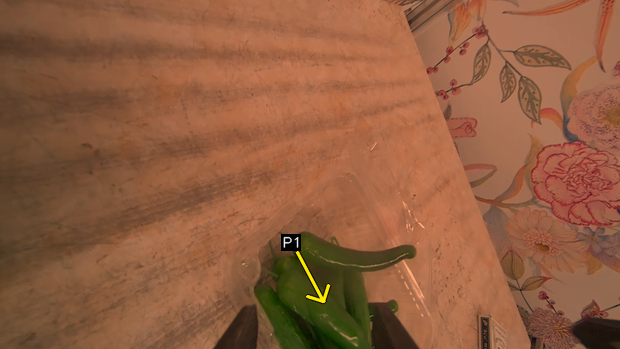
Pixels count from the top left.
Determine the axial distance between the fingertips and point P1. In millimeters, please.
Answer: 53
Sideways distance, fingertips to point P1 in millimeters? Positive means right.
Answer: +4
